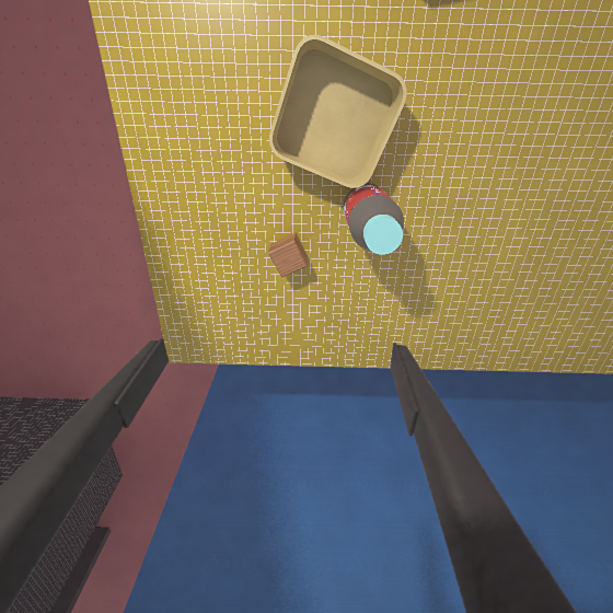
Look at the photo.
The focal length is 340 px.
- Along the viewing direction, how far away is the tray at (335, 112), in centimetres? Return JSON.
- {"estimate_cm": 32.8}
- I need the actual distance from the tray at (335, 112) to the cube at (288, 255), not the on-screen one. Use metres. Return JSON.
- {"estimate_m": 0.146}
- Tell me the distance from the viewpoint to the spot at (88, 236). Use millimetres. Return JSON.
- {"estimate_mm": 1108}
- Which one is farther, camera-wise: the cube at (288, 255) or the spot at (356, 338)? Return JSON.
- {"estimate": "spot at (356, 338)"}
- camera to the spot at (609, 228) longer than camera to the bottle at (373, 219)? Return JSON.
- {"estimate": true}
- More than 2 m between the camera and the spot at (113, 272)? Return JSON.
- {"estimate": false}
